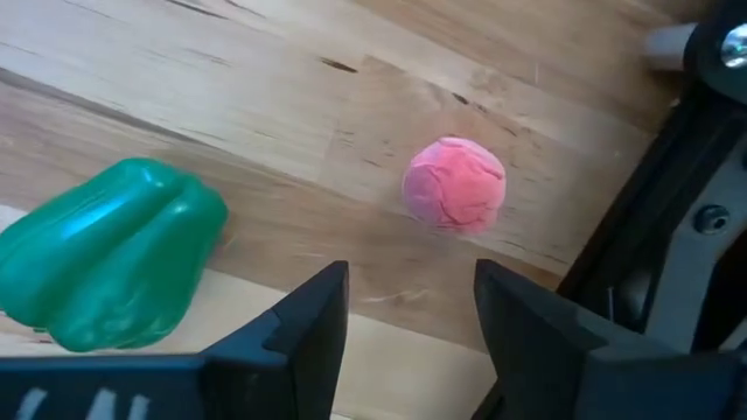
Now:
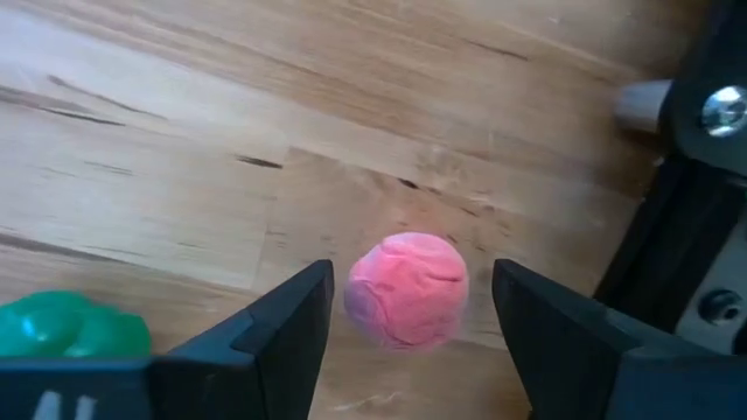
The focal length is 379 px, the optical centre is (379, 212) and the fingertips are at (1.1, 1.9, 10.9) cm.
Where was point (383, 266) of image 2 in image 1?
[444, 154]
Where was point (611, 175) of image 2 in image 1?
[633, 112]
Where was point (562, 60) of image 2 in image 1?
[607, 2]
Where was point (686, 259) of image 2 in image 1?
[688, 181]
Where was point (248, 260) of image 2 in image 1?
[316, 155]
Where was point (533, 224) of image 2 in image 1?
[562, 149]
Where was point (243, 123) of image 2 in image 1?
[329, 27]
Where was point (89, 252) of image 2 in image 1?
[181, 133]
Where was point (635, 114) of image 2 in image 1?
[663, 53]
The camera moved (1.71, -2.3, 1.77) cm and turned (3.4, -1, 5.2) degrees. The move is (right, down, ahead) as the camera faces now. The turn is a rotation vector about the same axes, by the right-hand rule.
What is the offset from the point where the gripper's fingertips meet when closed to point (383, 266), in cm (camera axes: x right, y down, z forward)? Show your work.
In image 1: (444, 154)
Lens distortion: small
Without the rotation = (444, 154) rotated by (-3.4, 1, -5.2) degrees = (446, 171)
Shift in y = 171 - 266 = -95 px
Pixels from centre = 171 - 212 = -41 px
Depth = (focal length × move down - pixels from centre × move ahead) / shift = (379 × (-2.3) - (-41) × 1.77) / (-95) = (-871.7 - (-72.57)) / (-95) = -799.13 / (-95) = 8.4 cm
Right of the camera = (x - centre x) × depth / focal length = (383 - 379) × 8.4 / 379 = 0.1 cm
Down from the camera = (y - centre y) × depth / focal length = (266 - 212) × 8.4 / 379 = 1.2 cm
Offset = (right, down, depth) - fingertips = (0.1, 1.2, 8.4) - (1.1, 1.9, 10.9) = (-1.0, -0.7, -2.5) cm
Is that point where the fingertips would close? maybe
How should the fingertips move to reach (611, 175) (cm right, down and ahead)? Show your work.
In image 1: (633, 112)
Lens distortion: small
Without the rotation = (633, 112) rotated by (-3.4, 1, -5.2) degrees = (630, 112)
Shift in y = 112 - 175 = -63 px
Pixels from centre = 112 - 212 = -100 px
Depth = (focal length × move down - pixels from centre × move ahead) / shift = (379 × (-2.3) - (-100) × 1.77) / (-63) = (-871.7 - (-177)) / (-63) = -694.7 / (-63) = 11.0 cm
Right of the camera = (x - centre x) × depth / focal length = (611 - 379) × 11.0 / 379 = 6.7 cm
Down from the camera = (y - centre y) × depth / focal length = (175 - 212) × 11.0 / 379 = -1.1 cm
Offset = (right, down, depth) - fingertips = (6.7, -1.1, 11.0) - (1.1, 1.9, 10.9) = (5.6, -3.0, 0.1) cm
Is that point where the fingertips would close? no
